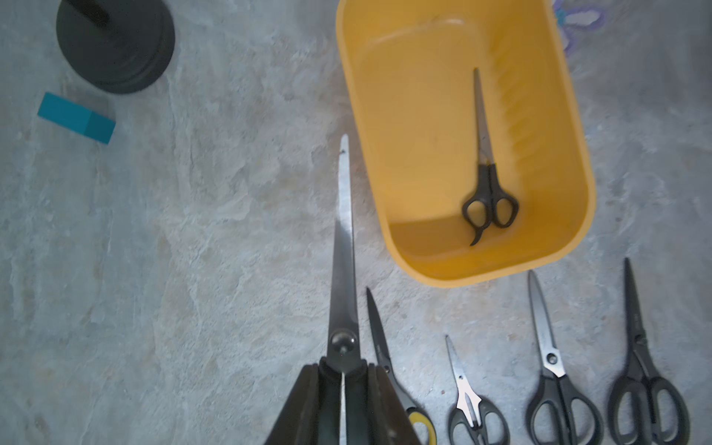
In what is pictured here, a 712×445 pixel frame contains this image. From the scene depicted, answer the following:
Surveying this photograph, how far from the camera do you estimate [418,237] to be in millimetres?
246

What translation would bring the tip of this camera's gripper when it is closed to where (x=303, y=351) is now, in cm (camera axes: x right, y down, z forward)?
(-4.4, 6.3, 15.4)

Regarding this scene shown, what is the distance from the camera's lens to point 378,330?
24.5 cm

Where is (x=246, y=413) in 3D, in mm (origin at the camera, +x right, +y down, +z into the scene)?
(-102, 171, 250)

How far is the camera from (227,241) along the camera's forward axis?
0.25 meters

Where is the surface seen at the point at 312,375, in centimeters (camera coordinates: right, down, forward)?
(-1.2, 4.5, 8.3)

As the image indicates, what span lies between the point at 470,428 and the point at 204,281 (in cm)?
29.6

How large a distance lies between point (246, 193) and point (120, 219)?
0.13 meters

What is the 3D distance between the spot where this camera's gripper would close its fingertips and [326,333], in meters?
0.16

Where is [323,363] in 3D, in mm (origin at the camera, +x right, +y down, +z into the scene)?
(-8, 44, 88)

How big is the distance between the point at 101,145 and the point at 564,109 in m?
0.42

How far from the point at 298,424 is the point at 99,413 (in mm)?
332

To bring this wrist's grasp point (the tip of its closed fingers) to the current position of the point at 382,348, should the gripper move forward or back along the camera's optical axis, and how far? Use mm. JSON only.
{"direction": "forward", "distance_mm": 148}

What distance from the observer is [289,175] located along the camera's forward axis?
25.2 cm

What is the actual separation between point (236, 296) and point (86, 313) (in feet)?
0.51

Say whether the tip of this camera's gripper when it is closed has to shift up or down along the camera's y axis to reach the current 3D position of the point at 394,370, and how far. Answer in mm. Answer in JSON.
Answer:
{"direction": "down", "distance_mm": 80}

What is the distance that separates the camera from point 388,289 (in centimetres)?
24.8

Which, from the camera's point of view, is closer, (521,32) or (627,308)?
(521,32)

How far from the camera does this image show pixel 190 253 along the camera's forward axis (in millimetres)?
253

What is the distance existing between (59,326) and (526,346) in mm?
474

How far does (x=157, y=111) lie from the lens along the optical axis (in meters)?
0.26

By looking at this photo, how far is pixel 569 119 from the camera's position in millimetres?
188

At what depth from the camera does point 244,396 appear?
250 millimetres

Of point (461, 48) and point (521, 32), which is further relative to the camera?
point (461, 48)
